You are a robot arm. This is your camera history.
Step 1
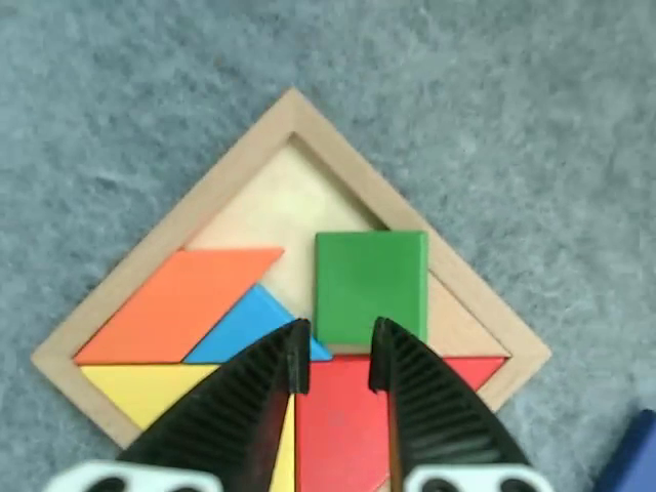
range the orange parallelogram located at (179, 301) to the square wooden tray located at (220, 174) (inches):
1.7
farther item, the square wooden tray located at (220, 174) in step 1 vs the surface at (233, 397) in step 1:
square wooden tray located at (220, 174) in step 1
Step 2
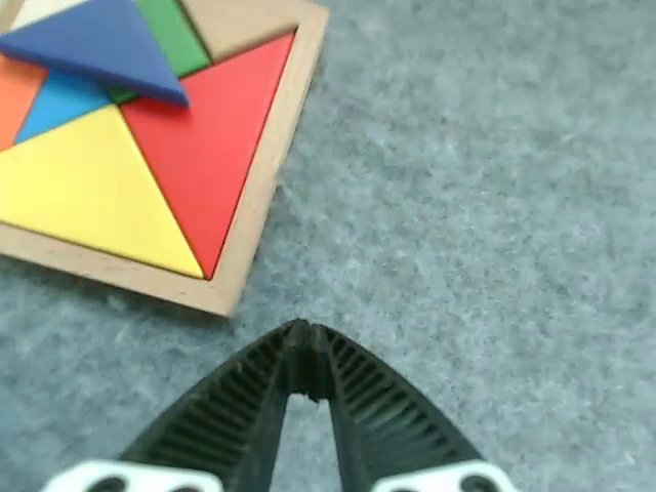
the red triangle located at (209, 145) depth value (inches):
6.2
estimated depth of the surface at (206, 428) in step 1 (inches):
3.4
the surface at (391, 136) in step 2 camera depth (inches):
7.0
